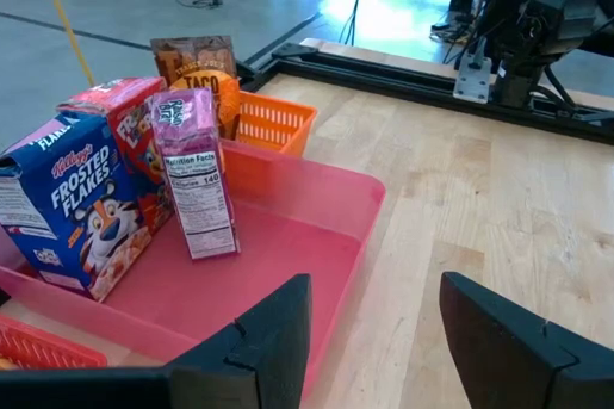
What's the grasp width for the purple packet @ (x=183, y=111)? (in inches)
Around 1.3 in across.
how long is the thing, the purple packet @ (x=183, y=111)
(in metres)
0.128 m end to end.
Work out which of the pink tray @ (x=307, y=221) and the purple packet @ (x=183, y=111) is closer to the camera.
The purple packet is closer.
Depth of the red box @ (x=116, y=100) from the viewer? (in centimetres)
Close to 27.4 cm.
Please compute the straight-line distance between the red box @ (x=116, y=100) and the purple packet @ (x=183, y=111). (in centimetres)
5.3 cm
